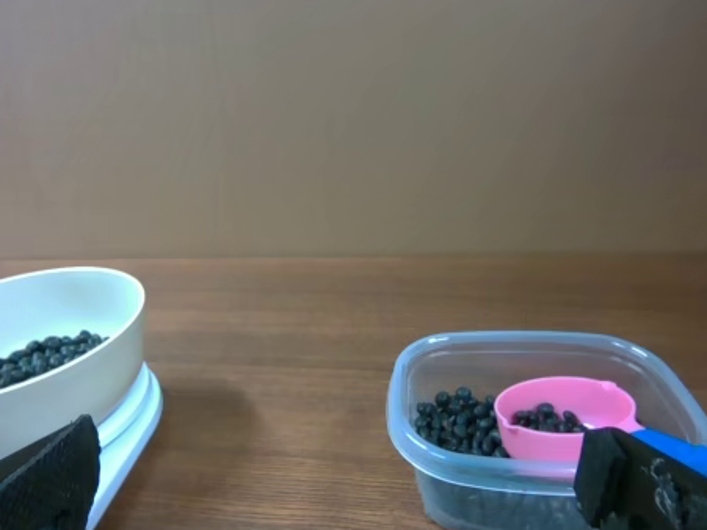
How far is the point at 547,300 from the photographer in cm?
51.1

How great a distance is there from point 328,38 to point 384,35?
60mm

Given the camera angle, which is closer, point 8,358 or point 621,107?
point 8,358

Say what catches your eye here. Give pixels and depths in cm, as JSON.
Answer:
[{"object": "scoop", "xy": [563, 419], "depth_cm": 30.9}, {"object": "scale", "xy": [126, 430], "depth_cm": 33.7}, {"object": "tub", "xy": [538, 493], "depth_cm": 23.1}, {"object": "bowl", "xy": [22, 414], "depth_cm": 26.9}]

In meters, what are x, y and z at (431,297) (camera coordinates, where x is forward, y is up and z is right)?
(0.532, -0.034, 0.081)

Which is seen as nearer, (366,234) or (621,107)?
(621,107)

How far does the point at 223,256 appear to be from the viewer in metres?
0.67

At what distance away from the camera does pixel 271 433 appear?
14.33 inches

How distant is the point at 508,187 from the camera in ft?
1.93

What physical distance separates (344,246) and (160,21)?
32.8cm

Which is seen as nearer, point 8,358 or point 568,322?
point 8,358

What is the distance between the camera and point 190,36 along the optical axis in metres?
0.55

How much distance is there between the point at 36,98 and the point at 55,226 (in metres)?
0.17

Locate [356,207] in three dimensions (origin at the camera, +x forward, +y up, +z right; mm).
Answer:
(618, 69, 3)

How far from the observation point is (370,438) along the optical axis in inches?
13.94

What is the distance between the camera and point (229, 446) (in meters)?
0.35

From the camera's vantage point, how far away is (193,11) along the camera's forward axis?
54.0 cm

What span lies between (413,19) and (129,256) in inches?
18.28
